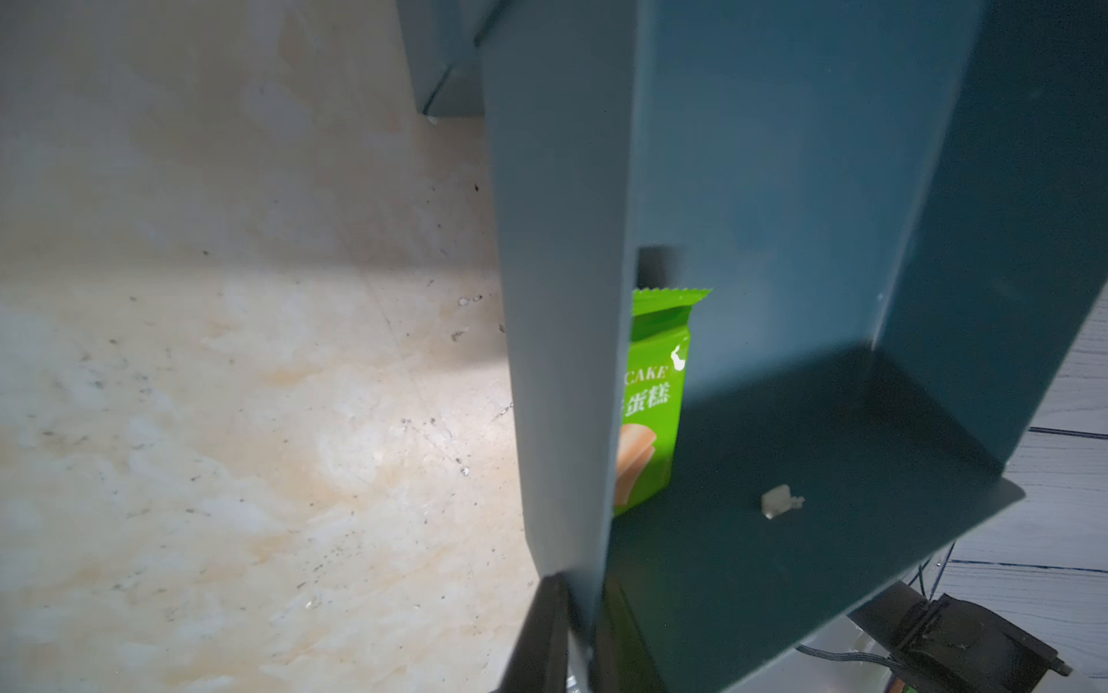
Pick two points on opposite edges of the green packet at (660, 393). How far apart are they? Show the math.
True span ≈ 6.4 cm
Opposite edges: (650, 496), (672, 289)
Apparent span = √((672 - 650)² + (496 - 289)²) = 208 px
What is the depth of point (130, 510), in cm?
13.9
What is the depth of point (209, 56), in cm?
11.4
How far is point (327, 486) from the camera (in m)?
0.167
